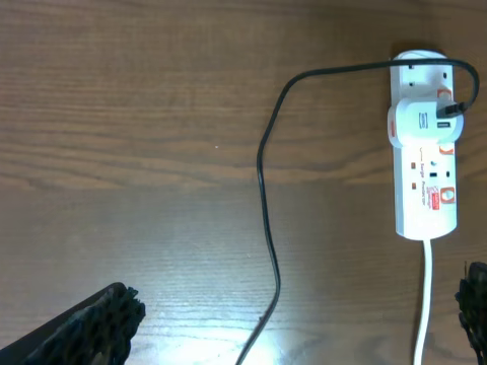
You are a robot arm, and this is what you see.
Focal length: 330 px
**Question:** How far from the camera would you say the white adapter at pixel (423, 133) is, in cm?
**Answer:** Close to 32.5cm.

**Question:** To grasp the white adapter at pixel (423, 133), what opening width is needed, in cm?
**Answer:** Just about 6.7cm.

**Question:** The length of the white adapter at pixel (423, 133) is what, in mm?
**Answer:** I'd say 189mm.

